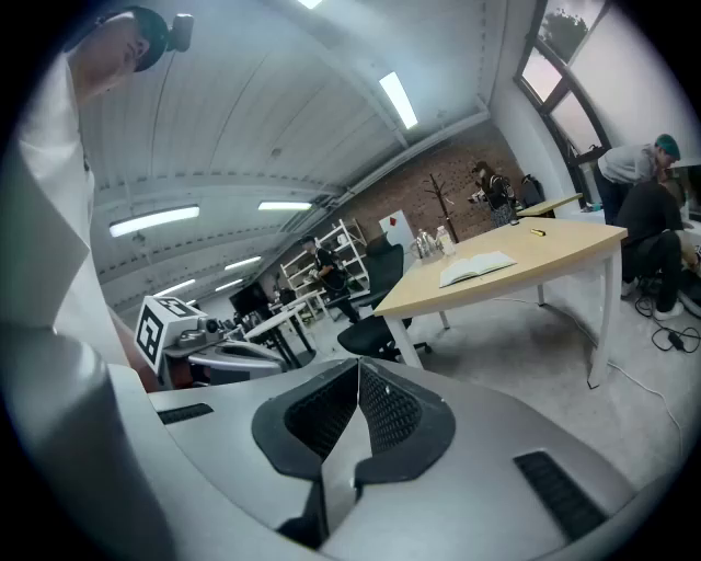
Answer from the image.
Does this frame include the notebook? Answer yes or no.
yes
